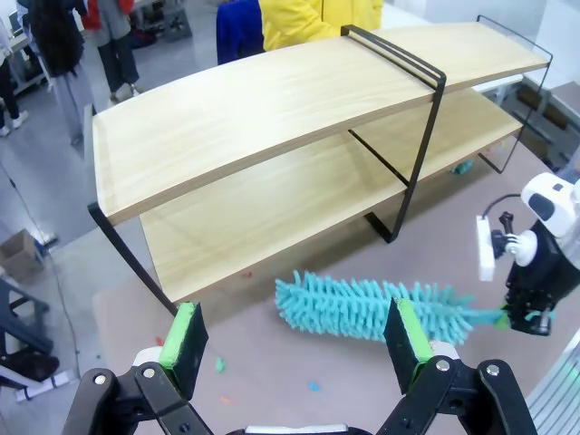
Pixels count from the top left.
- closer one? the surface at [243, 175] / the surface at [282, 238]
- The surface at [282, 238].
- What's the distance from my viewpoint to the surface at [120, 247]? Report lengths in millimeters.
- 284mm.
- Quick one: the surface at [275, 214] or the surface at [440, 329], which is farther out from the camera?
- The surface at [275, 214].
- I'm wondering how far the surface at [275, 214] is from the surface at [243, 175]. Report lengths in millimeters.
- 101mm.
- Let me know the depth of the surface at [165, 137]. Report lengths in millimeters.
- 321mm.
